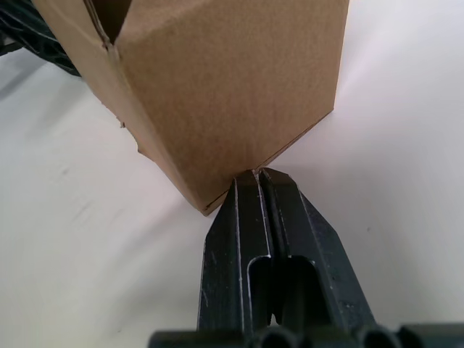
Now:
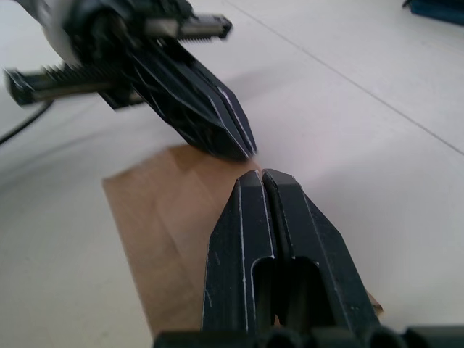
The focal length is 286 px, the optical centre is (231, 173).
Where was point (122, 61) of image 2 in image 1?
out of view
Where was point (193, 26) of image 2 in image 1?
out of view
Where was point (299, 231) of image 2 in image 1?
on the gripper
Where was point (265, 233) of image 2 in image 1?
on the gripper
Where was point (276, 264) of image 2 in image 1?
on the gripper
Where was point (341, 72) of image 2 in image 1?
out of view
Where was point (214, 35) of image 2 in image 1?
out of view
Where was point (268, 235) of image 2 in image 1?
on the gripper
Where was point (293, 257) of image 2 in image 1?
on the gripper
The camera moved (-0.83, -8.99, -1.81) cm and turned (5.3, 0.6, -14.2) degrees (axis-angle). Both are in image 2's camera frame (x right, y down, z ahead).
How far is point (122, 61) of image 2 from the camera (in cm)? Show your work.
Match in image 1: out of view, so can't triangulate
Depth ≈ 13.4 cm
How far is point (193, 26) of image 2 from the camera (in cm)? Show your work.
Match in image 1: out of view, so can't triangulate
Depth ≈ 15.1 cm
